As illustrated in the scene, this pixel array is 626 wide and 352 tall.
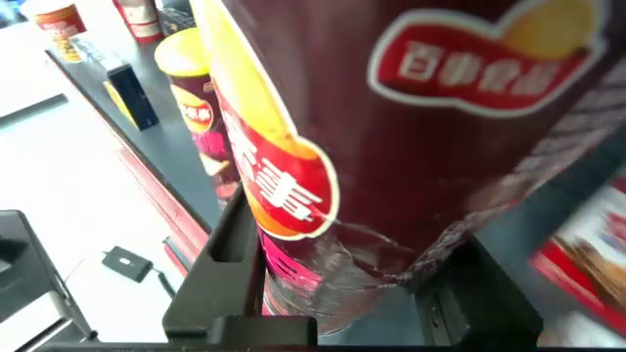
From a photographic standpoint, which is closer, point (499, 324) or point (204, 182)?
point (499, 324)

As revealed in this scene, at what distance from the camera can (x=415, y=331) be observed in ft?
1.061

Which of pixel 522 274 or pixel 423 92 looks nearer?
pixel 423 92

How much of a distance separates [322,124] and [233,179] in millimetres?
318

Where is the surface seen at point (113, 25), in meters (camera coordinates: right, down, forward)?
(-0.492, -0.376, 0.784)

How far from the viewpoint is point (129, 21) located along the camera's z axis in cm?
65.7

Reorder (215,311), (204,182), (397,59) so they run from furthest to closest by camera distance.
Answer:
(204,182) → (215,311) → (397,59)

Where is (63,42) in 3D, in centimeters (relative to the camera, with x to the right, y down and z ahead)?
(-50.2, -27.2, 63.7)

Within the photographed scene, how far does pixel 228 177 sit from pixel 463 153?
1.070 feet

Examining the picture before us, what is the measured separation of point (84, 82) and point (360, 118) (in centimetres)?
76.9

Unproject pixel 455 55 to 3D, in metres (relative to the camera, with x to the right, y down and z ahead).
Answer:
(0.017, -0.014, 0.038)

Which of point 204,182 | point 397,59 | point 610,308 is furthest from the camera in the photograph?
point 204,182

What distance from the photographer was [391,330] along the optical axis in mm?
327

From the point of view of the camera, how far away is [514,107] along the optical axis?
42mm

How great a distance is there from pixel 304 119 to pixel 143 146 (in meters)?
0.525

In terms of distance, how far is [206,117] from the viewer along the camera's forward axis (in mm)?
288

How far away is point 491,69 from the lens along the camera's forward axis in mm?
38

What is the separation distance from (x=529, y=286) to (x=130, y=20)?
0.814 m

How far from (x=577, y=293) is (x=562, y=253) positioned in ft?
0.130

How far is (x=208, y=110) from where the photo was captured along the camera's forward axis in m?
0.282

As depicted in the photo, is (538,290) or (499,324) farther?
(538,290)

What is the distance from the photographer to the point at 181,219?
428 millimetres

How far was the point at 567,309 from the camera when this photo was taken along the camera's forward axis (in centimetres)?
31.5
